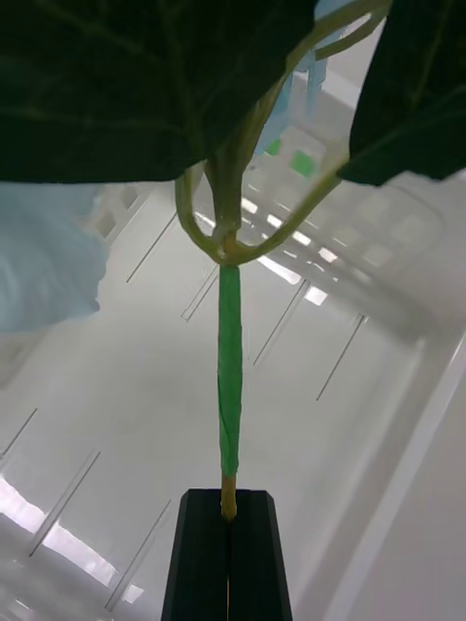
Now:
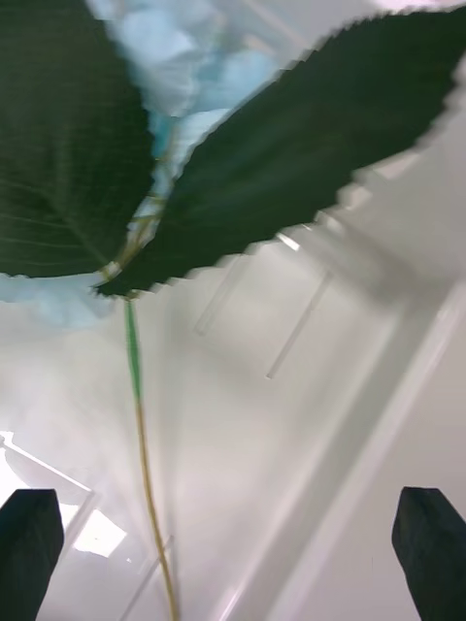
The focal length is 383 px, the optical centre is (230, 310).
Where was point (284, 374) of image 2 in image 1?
[330, 397]
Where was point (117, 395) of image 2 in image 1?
[196, 413]
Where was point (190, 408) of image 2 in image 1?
[254, 426]
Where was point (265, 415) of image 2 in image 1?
[315, 432]
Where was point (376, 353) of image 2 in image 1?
[405, 380]
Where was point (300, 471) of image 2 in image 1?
[346, 481]
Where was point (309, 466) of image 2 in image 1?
[354, 477]
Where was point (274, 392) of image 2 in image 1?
[322, 413]
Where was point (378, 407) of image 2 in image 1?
[410, 423]
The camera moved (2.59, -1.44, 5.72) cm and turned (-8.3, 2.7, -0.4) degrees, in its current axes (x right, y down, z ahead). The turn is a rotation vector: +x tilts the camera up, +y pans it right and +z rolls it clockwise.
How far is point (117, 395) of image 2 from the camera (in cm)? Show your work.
Match in image 1: (196, 413)
Lens distortion: small
Without the rotation = (196, 413) rotated by (8.3, -2.7, 0.4) degrees = (178, 355)
Parallax in x = 178 - 117 = 61 px
Pixels from centre = 178 - 230 = -52 px
Depth = (focal length · move right - pixels from centre · move ahead) / parallax = (383 · 2.59 - (-52) · 5.72) / 61 = (991.97 - (-297.44)) / 61 = 1289.41 / 61 = 21.1 cm
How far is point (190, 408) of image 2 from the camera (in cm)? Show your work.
Match in image 1: (254, 426)
Lens distortion: small
Without the rotation = (254, 426) rotated by (8.3, -2.7, 0.4) degrees = (235, 368)
Parallax in x = 235 - 190 = 45 px
Pixels from centre = 235 - 230 = 5 px
Depth = (focal length · move right - pixels from centre · move ahead) / parallax = (383 · 2.59 - 5 · 5.72) / 45 = (991.97 - 28.6) / 45 = 963.37 / 45 = 21.4 cm
